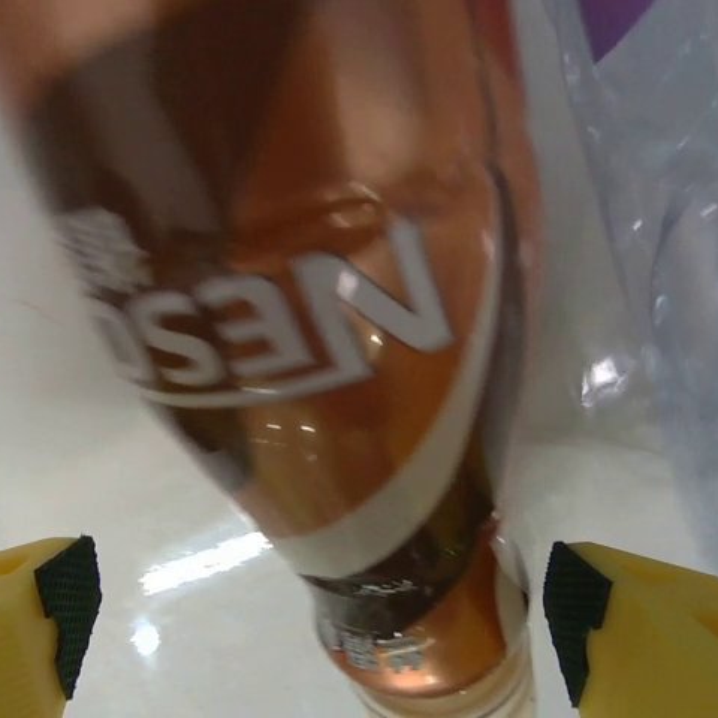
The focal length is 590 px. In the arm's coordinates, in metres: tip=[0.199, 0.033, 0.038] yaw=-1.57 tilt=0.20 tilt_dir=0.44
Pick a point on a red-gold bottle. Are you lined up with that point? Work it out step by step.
Red-gold bottle: at (289, 186)
Where the gripper would land: (322, 569)
Error right in the image ≈ 0.000 m
Error up in the image ≈ 0.058 m
Image right, in the arm's axes = (cos(yaw), sin(yaw)) = (cos(-1.57), sin(-1.57)) = (0.001, -1.000)
Image up, in the arm's axes = (-sin(yaw), cos(yaw)) = (1.000, 0.001)
Move = error right · image right + error up · image up = 0.000 · (0.001, -1.000) + 0.058 · (1.000, 0.001) = (0.058, 0.000) m
Goal = tip + move = (0.199, 0.033) + (0.058, 0.000) = (0.257, 0.033) m
Length of the move = √(0.058² + 0.000²) = 0.058 m
Lined up (within 0.02 m)? 0.058 ≥ 0.02, so no
